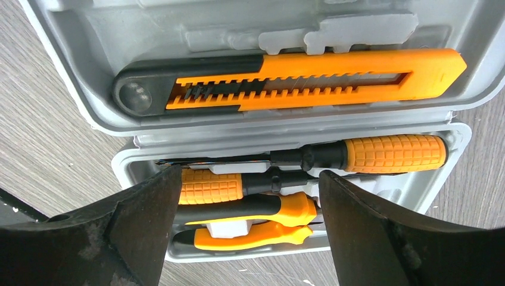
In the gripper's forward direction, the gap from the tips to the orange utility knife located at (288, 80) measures 18 mm.
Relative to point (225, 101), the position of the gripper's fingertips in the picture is lower.
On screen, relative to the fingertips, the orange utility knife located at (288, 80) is higher.
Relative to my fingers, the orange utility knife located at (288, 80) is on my right.
